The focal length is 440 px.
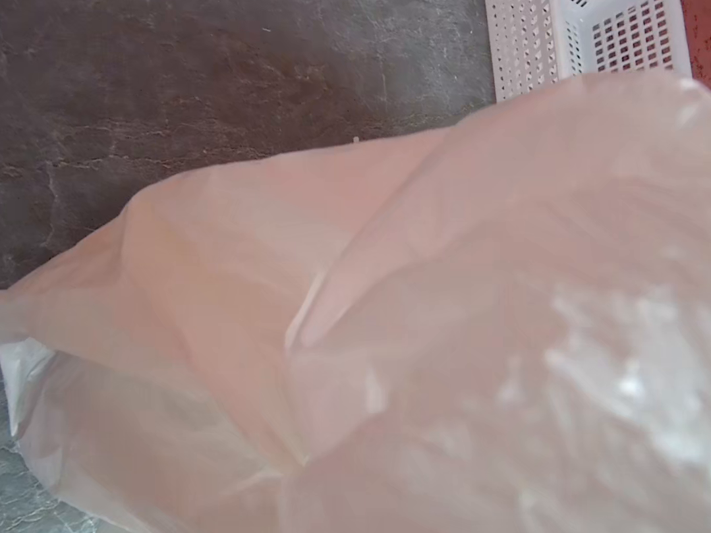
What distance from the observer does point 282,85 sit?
13.77 inches

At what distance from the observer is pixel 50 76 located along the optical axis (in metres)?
0.271

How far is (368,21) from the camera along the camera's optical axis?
1.332ft

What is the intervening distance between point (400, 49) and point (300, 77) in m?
0.116

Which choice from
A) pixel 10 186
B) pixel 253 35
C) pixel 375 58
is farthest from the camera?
pixel 375 58

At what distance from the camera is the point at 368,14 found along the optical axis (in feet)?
1.336

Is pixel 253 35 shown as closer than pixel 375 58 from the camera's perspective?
Yes

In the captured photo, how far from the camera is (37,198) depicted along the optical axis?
25.6 centimetres

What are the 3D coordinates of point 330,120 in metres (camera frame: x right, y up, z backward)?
(-0.019, 0.109, -0.367)

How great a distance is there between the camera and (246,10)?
1.129 feet

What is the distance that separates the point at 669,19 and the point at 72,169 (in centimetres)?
63.0

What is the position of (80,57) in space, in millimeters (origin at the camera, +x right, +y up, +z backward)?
(-161, 115, -281)

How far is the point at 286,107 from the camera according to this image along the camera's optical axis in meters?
0.348

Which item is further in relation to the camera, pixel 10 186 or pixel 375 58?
pixel 375 58

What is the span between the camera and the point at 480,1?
496 mm

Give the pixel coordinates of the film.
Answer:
[507,314]

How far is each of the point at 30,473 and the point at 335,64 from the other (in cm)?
33.1
